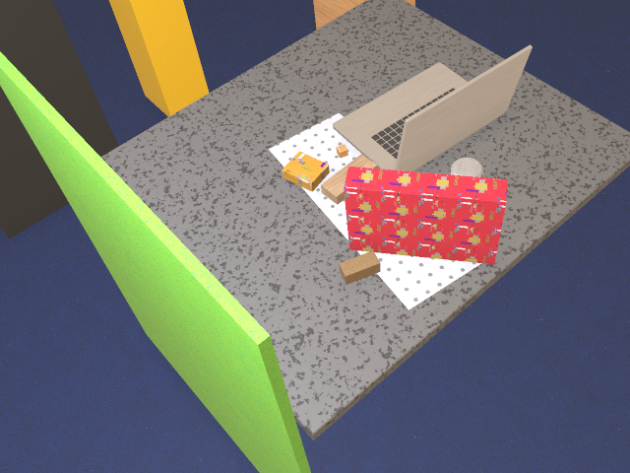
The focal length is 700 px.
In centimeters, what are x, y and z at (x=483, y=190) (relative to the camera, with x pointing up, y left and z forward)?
(8.5, -31.3, 128.1)

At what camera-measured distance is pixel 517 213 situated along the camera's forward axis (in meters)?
1.493

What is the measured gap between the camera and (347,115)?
1705mm

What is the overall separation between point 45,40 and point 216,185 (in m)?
0.975

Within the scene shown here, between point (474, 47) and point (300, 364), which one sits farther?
point (474, 47)

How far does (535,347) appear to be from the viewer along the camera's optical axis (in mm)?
2111

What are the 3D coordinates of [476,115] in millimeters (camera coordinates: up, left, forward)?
(275, -370, 1579)

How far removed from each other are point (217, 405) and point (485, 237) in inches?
33.47

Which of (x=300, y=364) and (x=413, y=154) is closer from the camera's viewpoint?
(x=300, y=364)

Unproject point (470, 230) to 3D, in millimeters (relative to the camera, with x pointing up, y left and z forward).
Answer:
(12, -301, 1344)

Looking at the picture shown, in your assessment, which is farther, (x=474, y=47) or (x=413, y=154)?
(x=474, y=47)

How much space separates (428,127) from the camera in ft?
4.793

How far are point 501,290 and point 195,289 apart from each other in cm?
145.1

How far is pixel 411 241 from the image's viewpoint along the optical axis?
141.1cm

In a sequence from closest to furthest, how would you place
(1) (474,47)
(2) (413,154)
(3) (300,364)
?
(3) (300,364) → (2) (413,154) → (1) (474,47)

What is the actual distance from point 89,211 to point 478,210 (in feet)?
2.691

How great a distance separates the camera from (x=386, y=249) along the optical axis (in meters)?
1.450

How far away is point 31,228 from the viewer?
259.6 centimetres

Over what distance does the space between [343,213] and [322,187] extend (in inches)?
3.01

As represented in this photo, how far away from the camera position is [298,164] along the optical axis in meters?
1.600

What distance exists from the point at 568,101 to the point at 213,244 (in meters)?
0.925

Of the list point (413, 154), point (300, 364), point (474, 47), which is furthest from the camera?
point (474, 47)

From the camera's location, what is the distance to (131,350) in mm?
2246
